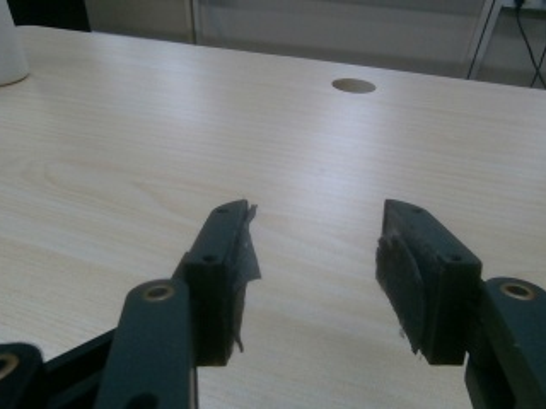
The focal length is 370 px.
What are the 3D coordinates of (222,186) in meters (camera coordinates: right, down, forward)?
(-0.033, -0.012, 0.243)

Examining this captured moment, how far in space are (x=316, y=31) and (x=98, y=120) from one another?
4.724ft

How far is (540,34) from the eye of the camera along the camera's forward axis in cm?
131.9

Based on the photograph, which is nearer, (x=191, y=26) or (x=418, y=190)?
(x=418, y=190)

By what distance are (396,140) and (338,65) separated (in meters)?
0.20

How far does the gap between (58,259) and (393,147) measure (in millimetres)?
236

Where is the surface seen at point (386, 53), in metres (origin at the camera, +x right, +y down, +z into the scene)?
(0.474, -0.632, 1.534)

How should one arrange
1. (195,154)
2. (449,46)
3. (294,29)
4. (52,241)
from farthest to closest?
(294,29) > (449,46) > (195,154) > (52,241)

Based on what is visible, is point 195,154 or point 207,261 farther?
point 195,154

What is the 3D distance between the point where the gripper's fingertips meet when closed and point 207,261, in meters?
0.05

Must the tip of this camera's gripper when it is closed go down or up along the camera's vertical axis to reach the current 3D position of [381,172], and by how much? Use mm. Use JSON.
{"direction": "up", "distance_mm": 29}

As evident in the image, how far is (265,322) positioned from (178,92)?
0.938 ft

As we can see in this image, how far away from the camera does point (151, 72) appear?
423mm

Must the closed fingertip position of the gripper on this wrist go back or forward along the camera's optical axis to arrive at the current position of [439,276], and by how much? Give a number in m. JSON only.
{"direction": "back", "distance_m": 0.041}

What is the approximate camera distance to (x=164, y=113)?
33.5cm

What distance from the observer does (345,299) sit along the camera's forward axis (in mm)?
170

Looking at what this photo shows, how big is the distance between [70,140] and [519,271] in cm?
31.5

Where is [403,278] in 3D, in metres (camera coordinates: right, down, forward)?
(0.031, 0.017, 0.087)

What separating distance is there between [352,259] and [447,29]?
1549 millimetres

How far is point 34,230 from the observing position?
0.683 ft

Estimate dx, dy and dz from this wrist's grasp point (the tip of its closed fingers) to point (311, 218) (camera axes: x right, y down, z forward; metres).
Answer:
(0.011, 0.002, 0.105)

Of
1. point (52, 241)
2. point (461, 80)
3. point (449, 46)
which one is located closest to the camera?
point (52, 241)

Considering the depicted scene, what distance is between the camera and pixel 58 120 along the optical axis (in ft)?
1.06

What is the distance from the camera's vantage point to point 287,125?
31.6 cm

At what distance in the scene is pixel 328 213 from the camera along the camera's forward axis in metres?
0.22

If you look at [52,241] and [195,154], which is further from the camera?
[195,154]

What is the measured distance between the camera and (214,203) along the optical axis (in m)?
0.23
